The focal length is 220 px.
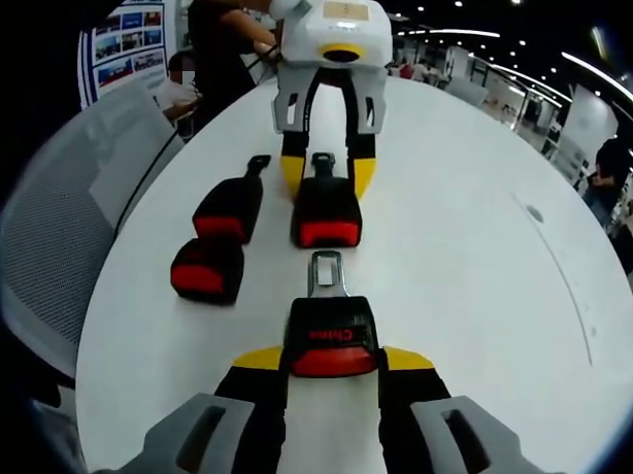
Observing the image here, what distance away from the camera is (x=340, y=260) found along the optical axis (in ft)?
0.538

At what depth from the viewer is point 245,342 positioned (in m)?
0.128

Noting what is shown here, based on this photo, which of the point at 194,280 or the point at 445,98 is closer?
the point at 194,280

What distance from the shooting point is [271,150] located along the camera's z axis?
0.980ft

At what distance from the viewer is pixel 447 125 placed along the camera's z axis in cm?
44.1

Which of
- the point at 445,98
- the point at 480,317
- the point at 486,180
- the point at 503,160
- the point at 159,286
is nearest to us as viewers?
the point at 480,317

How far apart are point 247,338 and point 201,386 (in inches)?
1.99

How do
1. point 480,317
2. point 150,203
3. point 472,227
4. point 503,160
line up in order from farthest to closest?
1. point 503,160
2. point 150,203
3. point 472,227
4. point 480,317

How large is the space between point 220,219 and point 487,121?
1.011m

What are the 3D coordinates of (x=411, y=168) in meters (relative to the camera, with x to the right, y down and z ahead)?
(0.130, -0.095, 0.269)

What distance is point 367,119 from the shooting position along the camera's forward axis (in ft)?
0.548

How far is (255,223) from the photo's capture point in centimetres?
19.1

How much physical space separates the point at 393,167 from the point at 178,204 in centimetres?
27.7

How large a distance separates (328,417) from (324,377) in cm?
3.2

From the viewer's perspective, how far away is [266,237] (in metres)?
0.189

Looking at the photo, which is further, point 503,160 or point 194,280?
point 503,160

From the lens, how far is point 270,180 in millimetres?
247

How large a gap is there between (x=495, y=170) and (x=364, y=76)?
33.4cm

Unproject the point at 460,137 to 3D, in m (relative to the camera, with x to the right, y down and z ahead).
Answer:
(0.328, -0.233, 0.386)

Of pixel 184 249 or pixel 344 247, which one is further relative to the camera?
pixel 344 247

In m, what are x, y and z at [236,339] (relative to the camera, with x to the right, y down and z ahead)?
(-0.055, 0.069, 0.130)

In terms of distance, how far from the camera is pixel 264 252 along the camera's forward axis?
17.8cm

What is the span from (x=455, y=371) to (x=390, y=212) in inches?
6.17
